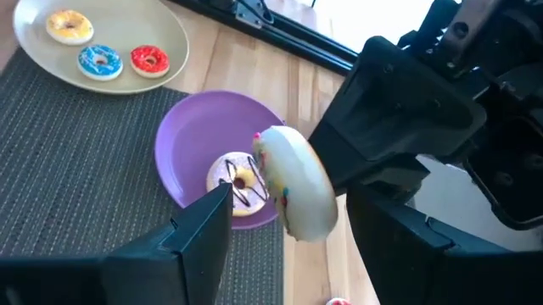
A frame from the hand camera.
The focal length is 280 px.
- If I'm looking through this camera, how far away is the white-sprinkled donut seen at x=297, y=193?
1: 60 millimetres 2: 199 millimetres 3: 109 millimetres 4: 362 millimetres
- 3
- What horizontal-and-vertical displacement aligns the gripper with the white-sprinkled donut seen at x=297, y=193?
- right 0 millimetres; up 2 millimetres
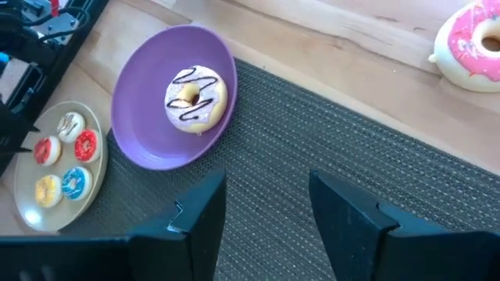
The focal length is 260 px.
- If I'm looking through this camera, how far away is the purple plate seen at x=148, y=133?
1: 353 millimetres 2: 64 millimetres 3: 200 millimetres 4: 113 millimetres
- 1
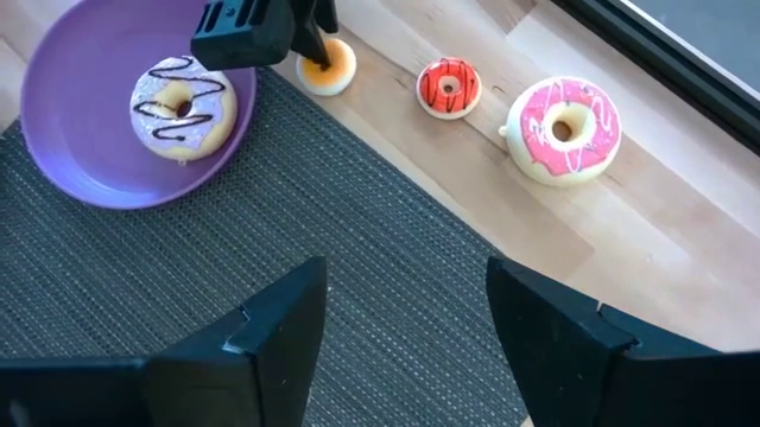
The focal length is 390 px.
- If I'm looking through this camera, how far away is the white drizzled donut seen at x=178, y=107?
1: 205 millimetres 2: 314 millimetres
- 2
